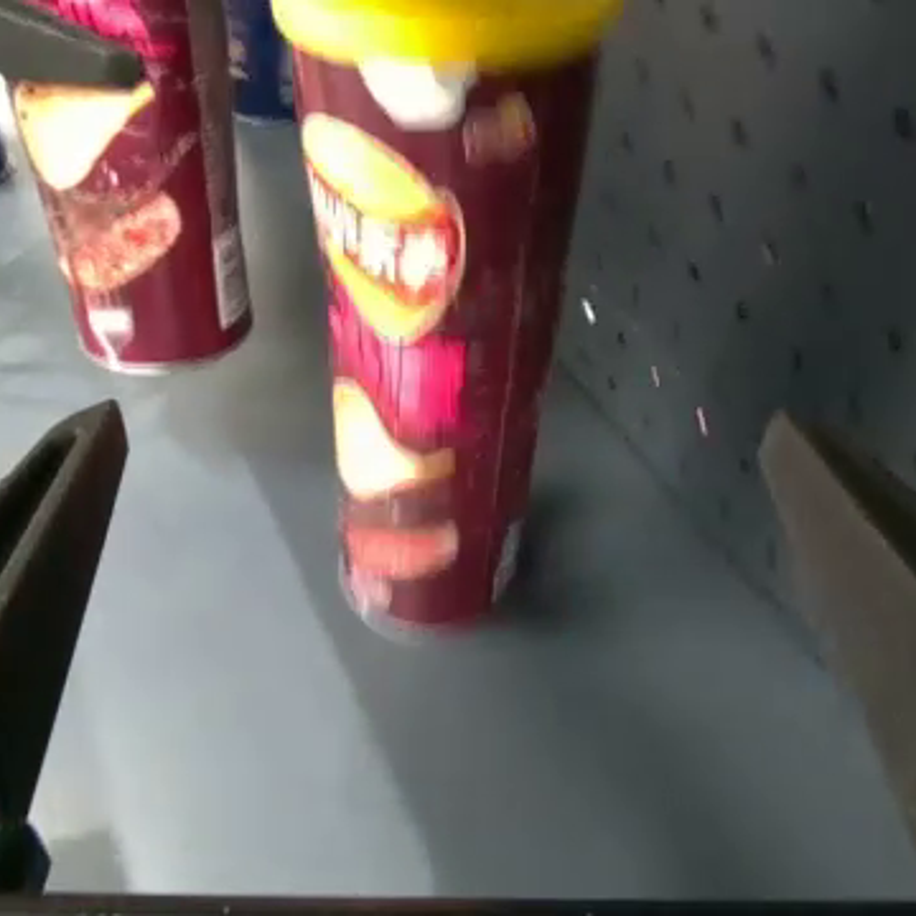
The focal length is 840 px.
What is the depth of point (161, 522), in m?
0.350
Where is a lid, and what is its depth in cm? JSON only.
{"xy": [471, 41], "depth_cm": 15.4}
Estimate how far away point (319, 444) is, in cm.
38.4
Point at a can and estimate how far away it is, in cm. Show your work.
Pixel: (131, 148)
Edges: (39, 192), (234, 175)
Size in the image = sqrt((234 - 39)^2 + (192 - 175)^2) = 196 px
True size: about 6.4 cm
Depth = focal length * true size / size in the image = 840 * 6.4 / 196 = 27.4 cm
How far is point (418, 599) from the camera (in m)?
0.290
